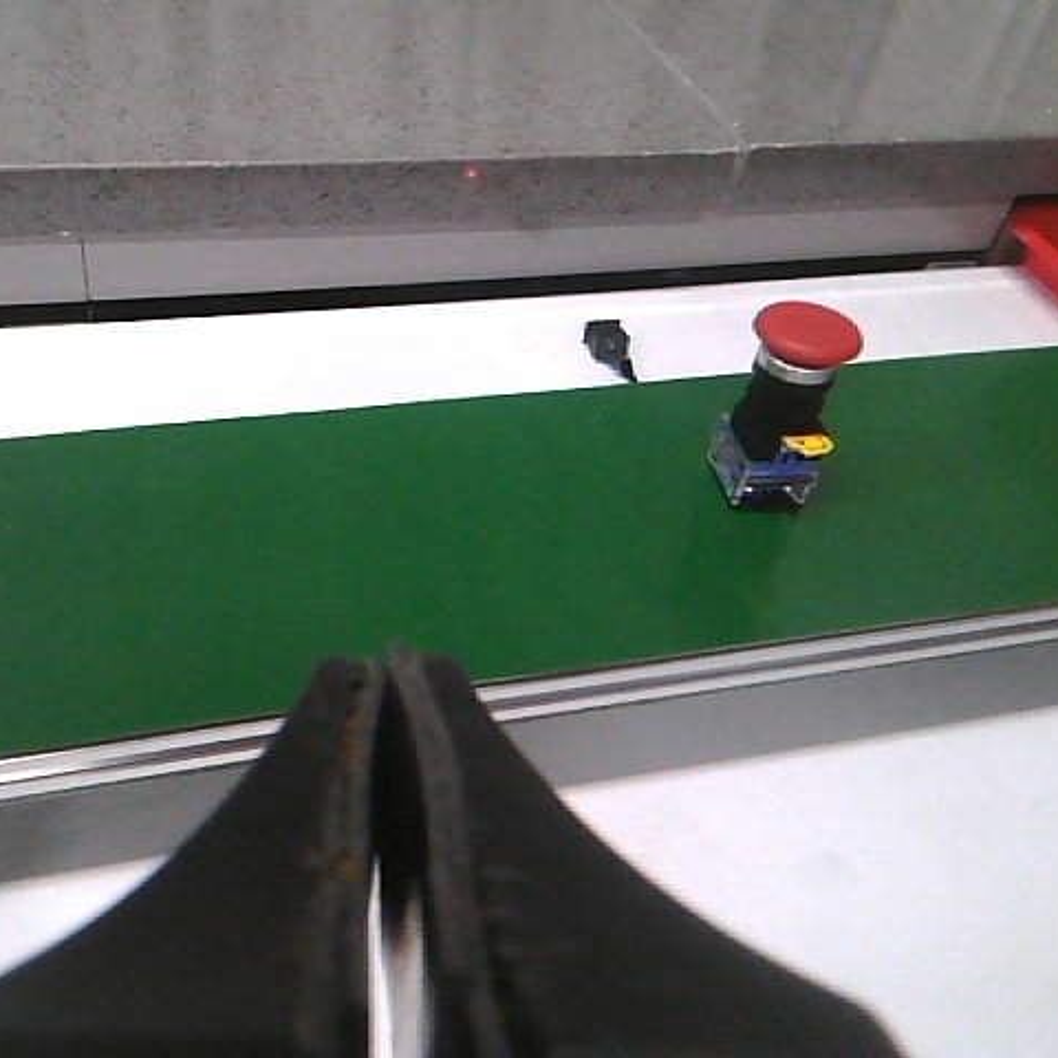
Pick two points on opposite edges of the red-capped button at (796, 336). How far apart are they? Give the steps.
Real span ≈ 3.6 cm
Endpoints: (759, 336), (860, 336)
Span in pixels = 860 − 759 = 101 px
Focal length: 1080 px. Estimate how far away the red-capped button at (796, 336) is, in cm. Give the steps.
Distance from the camera = focal length × real span ÷ span in pixels = 1080 × 3.6 ÷ 101 = 38.5 cm
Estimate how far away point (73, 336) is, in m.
0.60
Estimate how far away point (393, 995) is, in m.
0.09
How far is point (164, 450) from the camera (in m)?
0.43
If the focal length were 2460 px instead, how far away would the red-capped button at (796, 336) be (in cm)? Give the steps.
Distance from the camera = focal length × real span ÷ span in pixels = 2460 × 3.6 ÷ 101 = 87.7 cm
